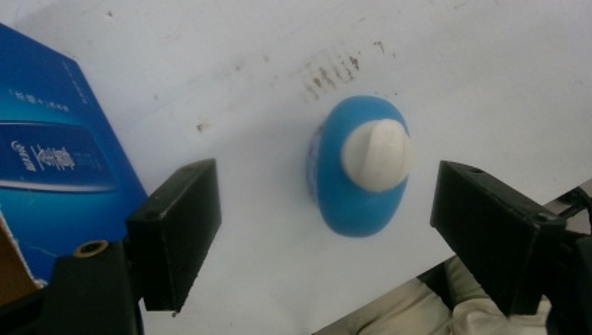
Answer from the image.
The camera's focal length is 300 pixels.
Input: Which half of the picture would contain the part of the box at (73, 191), right or left, after a flip that keeps the top and bottom edges where they are?
A. right
B. left
Output: A.
Input: If the arm reached for the image centre instead of the box at (73, 191), which way would it need to shift to reach the box at (73, 191), left or right?
A. right
B. left
Output: B.
